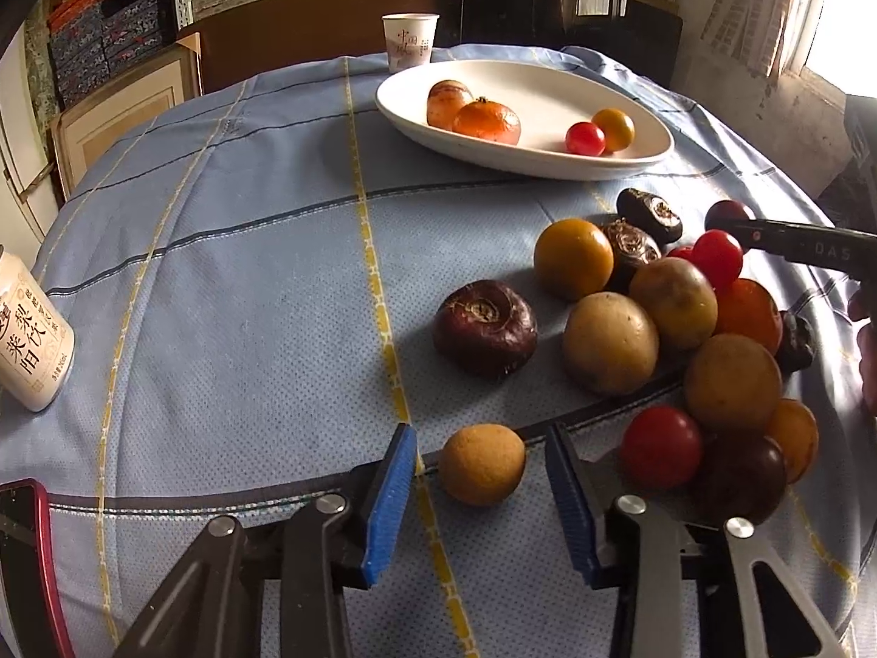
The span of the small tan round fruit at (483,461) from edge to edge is 2.7 cm.
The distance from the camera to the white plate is 34.1 cm.
